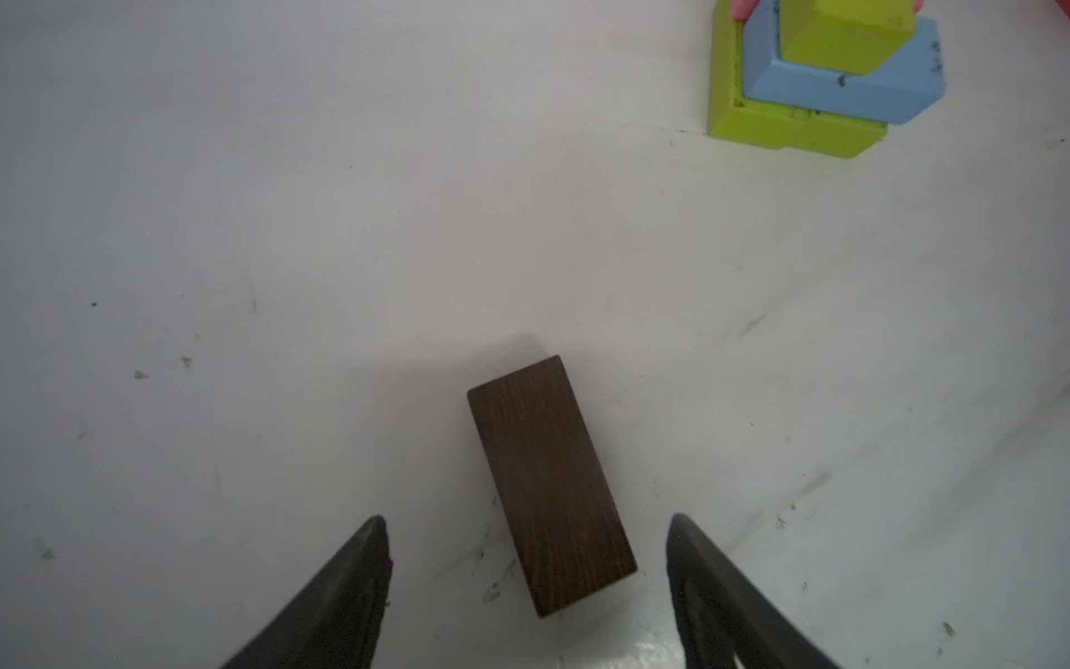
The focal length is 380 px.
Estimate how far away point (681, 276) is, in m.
0.135
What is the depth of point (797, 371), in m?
0.132
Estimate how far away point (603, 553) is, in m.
0.102
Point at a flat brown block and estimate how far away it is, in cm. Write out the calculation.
Location: (550, 481)
Edges: (501, 504), (601, 467)
Apparent size = √((601 − 501)² + (504 − 467)²) = 107 px
Real size ≈ 2.9 cm
Distance from the camera = focal length × real size ÷ apparent size = 380 × 2.9 ÷ 107 = 10.3 cm
